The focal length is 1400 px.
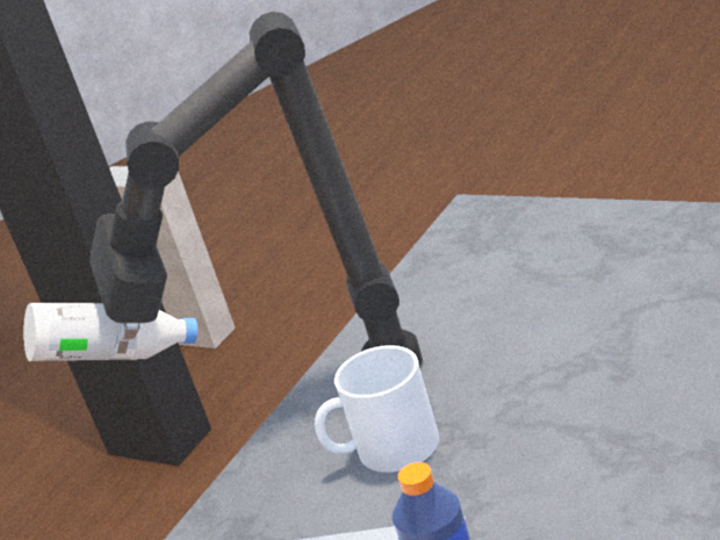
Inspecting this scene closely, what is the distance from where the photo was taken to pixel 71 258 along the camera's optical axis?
8.431ft

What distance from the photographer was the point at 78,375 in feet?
9.081

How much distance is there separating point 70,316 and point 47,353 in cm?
4.7

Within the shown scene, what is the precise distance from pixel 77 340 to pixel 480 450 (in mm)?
456

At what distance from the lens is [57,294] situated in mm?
2652

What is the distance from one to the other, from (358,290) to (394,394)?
0.575 ft

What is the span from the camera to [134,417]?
2.755 meters

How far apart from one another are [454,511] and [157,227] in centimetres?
46.5

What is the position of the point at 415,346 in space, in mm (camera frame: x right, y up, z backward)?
(65, -90, -1653)

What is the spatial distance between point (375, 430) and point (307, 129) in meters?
0.329

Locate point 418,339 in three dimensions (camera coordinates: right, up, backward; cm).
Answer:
(7.2, -8.6, -172.2)

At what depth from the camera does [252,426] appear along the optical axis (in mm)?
2831

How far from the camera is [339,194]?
5.069ft

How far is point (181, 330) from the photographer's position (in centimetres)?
161.6

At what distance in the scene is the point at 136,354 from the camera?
1.589 meters

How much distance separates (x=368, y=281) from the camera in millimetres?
1600

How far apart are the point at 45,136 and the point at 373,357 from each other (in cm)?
109.3

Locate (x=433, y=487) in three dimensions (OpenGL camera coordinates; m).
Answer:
(0.067, -0.196, -1.264)
